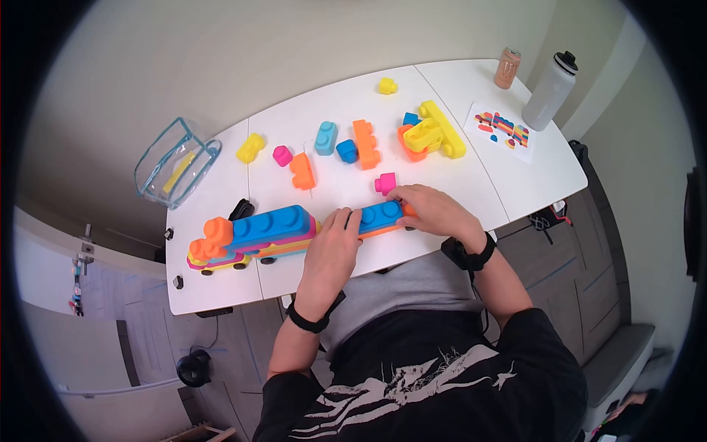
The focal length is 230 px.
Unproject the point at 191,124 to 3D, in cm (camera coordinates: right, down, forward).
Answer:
(-46.3, -27.8, 45.5)

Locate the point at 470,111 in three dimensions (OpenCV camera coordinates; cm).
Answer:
(32.4, -32.6, 53.3)

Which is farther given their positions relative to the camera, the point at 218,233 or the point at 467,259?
the point at 467,259

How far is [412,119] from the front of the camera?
1.650 feet

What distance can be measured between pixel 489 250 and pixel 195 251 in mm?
558

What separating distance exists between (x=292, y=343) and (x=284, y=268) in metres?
0.193

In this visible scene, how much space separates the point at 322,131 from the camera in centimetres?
52.7

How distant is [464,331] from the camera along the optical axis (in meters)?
0.381

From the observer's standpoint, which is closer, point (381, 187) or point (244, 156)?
point (381, 187)

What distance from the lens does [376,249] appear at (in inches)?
18.57

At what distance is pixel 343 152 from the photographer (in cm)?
50.4

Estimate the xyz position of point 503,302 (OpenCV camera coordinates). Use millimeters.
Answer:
(258, 139, 326)

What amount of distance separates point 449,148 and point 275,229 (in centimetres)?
41.3

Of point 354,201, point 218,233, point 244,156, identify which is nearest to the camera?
point 218,233

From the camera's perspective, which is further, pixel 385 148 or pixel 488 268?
pixel 385 148

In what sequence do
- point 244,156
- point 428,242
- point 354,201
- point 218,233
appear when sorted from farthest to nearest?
point 244,156
point 354,201
point 428,242
point 218,233

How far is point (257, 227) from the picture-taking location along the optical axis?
1.103 feet

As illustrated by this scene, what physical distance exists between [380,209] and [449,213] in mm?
132

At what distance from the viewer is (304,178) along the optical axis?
49.9 centimetres

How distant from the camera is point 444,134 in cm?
47.9

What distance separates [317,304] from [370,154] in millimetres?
337

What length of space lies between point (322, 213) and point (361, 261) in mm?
137

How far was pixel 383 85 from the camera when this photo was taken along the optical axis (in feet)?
1.855
